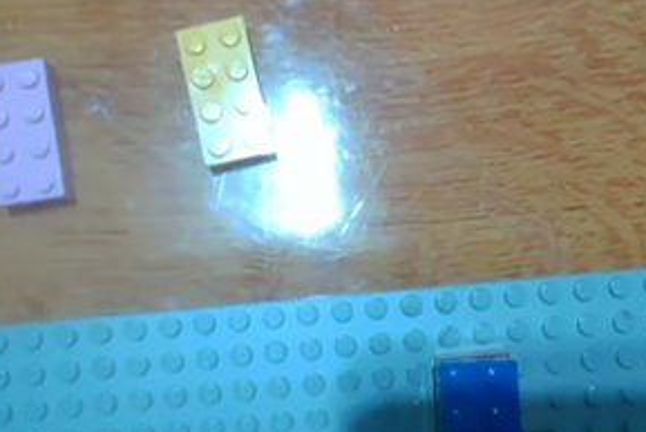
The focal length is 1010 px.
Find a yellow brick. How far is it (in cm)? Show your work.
Location: (215, 52)
Endpoints: (209, 23), (242, 162)
Span in pixels = √((242 - 209)² + (162 - 23)²) = 143 px
Actual span ≈ 3.3 cm
Depth = focal length · actual span / span in pixels = 1010 · 3.3 / 143 = 23.3 cm
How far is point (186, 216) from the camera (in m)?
0.237
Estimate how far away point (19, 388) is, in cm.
23.0
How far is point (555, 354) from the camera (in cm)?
22.9
